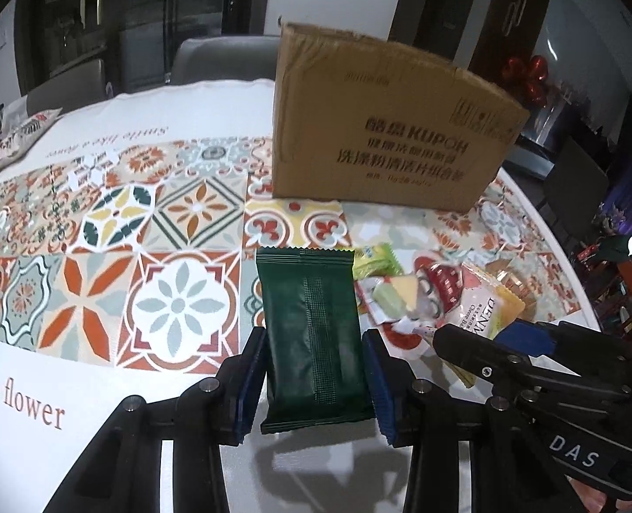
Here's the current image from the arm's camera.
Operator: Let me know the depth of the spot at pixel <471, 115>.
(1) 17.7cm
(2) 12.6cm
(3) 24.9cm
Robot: (1)
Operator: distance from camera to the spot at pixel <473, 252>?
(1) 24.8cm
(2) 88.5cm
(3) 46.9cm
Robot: (1)
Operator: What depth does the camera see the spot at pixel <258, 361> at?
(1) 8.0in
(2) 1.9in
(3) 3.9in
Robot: (3)
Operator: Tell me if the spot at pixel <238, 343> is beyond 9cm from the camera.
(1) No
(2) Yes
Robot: (2)
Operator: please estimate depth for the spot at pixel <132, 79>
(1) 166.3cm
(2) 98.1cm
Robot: (2)
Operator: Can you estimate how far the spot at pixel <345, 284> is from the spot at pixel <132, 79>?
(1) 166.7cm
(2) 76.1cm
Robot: (1)
